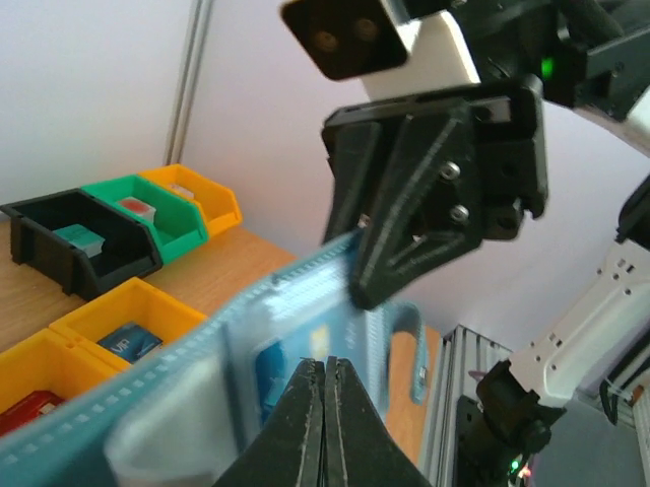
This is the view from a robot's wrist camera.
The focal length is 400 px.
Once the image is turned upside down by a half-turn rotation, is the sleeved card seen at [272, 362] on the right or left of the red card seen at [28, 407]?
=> Left.
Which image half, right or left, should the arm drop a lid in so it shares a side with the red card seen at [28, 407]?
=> Left.
